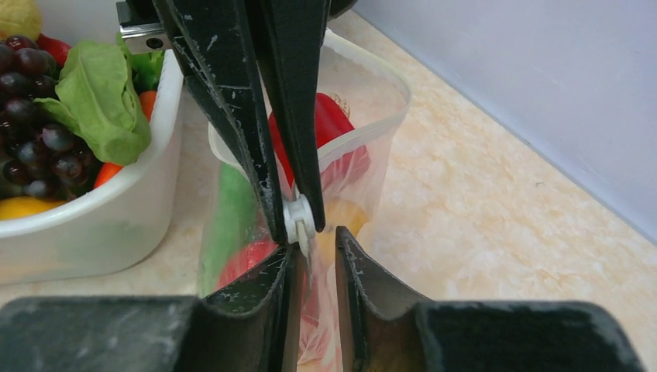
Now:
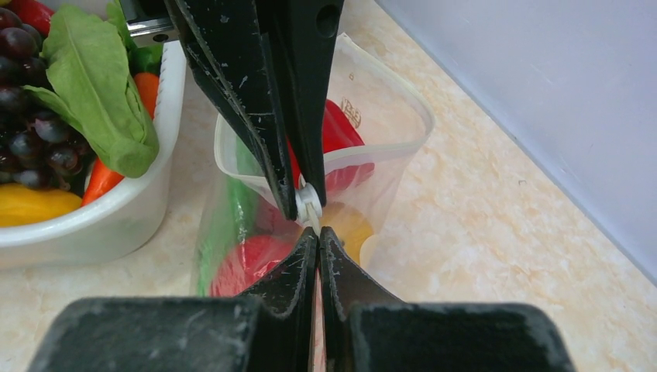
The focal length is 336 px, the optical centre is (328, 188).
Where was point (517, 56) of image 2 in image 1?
[519, 61]
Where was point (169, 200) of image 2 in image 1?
[174, 214]
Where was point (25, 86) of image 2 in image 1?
[35, 99]
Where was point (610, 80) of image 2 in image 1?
[617, 70]
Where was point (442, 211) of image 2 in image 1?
[455, 216]
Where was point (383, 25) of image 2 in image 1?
[384, 47]
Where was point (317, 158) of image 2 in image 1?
moved
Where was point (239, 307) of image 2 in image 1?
on the gripper
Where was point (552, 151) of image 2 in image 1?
[569, 152]
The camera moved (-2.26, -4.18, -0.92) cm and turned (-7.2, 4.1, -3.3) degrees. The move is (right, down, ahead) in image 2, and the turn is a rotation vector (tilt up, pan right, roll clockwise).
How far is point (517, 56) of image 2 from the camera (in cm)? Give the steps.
In image 1: (519, 61)
Lens distortion: small
Corrected for the turn = (519, 61) rotated by (7.2, -4.1, 3.3) degrees = (506, 27)
Disparity in y = 27 - 56 = -29 px
Pixels from centre = 27 - 188 = -161 px
Depth = (focal length * move down - pixels from centre * move ahead) / disparity = (336 * (-4.18) - (-161) * (-0.92)) / (-29) = (-1404.48 - 148.12) / (-29) = -1552.6 / (-29) = 53.5 cm
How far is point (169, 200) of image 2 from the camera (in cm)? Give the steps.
In image 1: (174, 214)
Lens distortion: small
Corrected for the turn = (174, 214) rotated by (7.2, -4.1, 3.3) degrees = (144, 162)
Disparity in y = 162 - 200 = -38 px
Pixels from centre = 162 - 188 = -26 px
Depth = (focal length * move down - pixels from centre * move ahead) / disparity = (336 * (-4.18) - (-26) * (-0.92)) / (-38) = (-1404.48 - 23.92) / (-38) = -1428.4 / (-38) = 37.6 cm
